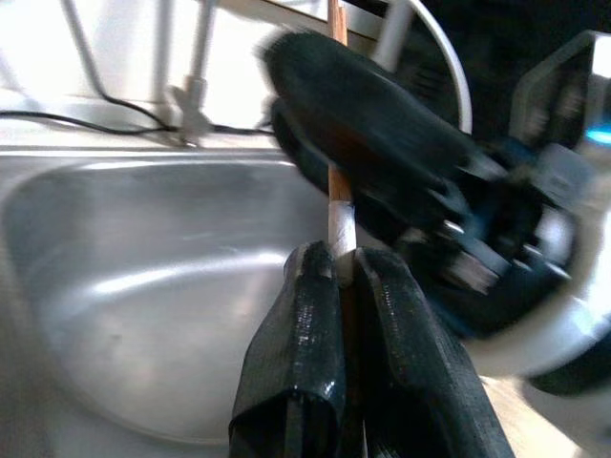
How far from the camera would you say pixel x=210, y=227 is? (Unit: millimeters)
573
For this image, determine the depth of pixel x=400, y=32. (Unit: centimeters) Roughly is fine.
60
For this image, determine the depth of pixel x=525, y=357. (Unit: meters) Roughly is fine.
0.10
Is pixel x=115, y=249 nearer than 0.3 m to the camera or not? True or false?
false
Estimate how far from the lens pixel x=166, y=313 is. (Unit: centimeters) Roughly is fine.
50
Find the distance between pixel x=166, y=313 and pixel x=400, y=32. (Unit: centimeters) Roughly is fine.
54
